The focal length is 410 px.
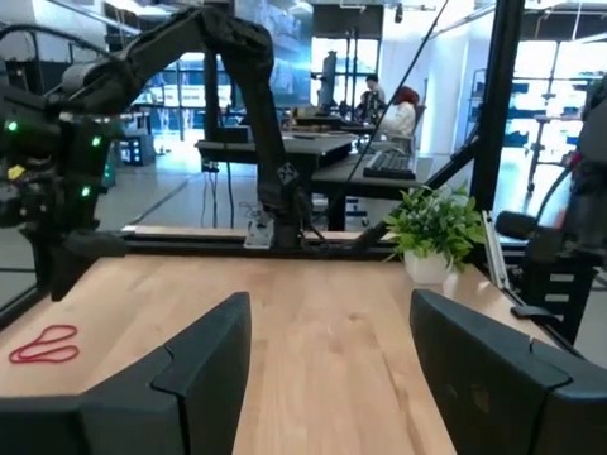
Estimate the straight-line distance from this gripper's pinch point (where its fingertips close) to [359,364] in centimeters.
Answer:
39.7

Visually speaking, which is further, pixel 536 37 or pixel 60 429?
pixel 536 37

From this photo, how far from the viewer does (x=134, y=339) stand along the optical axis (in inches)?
19.99

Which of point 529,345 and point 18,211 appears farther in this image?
point 18,211

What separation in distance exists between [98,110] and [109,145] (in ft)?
0.135

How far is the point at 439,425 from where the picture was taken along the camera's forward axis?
38.9cm

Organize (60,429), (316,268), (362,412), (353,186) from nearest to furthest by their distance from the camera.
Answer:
(60,429) → (362,412) → (316,268) → (353,186)

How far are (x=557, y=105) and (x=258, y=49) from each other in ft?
15.634

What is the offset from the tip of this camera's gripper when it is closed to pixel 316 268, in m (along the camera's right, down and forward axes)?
(0.017, 0.055, 0.638)

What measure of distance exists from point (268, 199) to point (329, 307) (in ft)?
0.828

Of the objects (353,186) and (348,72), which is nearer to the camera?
(353,186)

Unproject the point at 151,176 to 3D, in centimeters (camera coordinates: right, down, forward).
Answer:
(-185.8, -62.3, 492.8)

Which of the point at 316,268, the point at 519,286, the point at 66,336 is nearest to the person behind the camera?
the point at 66,336

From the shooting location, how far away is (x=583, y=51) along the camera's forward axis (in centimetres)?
425.7

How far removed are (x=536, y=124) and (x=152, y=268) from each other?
15.564 feet

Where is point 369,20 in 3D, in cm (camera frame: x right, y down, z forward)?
(72.9, -228.5, 455.6)

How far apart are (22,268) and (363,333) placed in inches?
117.44

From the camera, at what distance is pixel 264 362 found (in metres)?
0.475

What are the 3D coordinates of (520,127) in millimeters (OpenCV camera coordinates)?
(2313, -1074, 4440)

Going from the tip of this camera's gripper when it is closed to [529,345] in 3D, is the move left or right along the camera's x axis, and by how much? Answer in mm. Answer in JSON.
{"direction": "right", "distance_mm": 33}

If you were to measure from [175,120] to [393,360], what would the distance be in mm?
4865

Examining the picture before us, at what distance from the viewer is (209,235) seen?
0.856m

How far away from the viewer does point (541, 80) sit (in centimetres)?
436.3

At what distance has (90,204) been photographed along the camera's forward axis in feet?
1.504

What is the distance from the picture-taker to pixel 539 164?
4.461 metres

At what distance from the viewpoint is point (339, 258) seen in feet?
2.597

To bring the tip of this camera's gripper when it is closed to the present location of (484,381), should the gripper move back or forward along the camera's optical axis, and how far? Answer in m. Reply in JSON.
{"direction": "back", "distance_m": 0.036}
